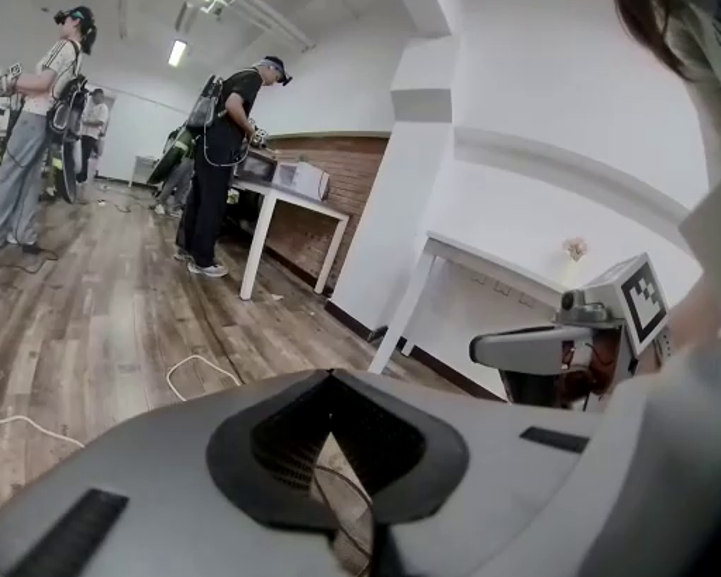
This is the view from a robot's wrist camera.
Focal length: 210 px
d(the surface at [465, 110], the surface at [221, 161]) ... 1.618 metres
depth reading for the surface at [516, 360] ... 0.150 metres
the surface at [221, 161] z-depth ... 1.042 metres
